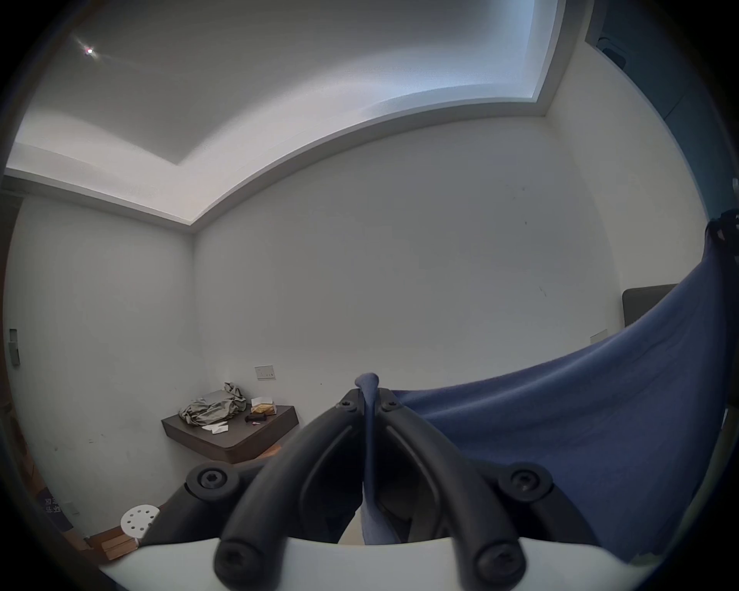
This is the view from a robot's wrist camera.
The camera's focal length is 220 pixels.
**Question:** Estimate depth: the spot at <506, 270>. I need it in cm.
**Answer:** Depth: 101.3 centimetres.

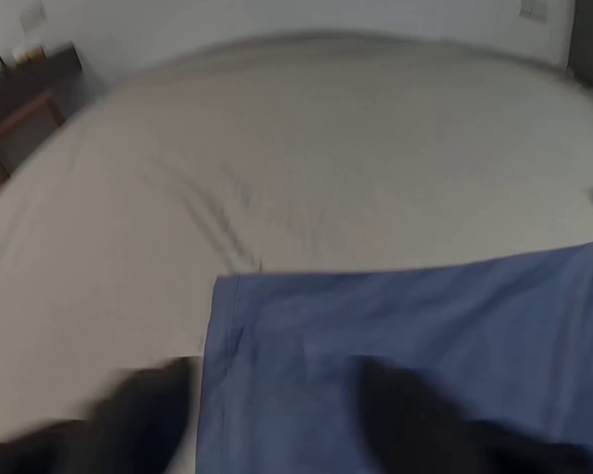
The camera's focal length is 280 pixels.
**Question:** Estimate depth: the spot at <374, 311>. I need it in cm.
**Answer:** Depth: 18.1 centimetres.

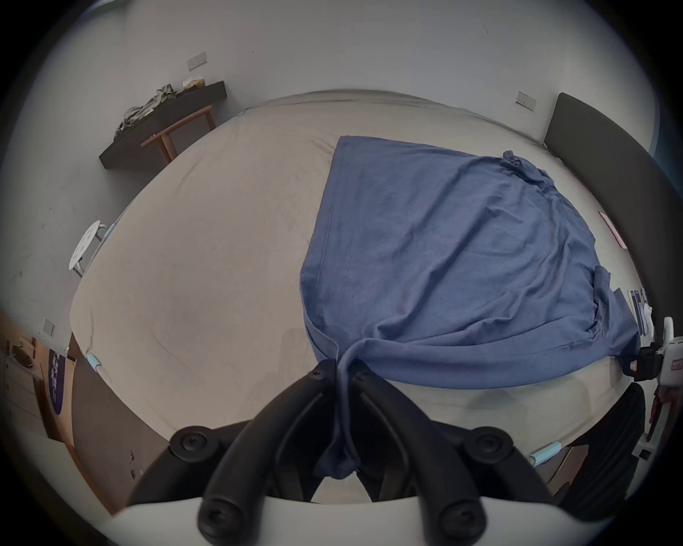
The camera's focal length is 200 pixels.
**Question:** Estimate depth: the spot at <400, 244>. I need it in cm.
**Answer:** Depth: 21.6 centimetres.

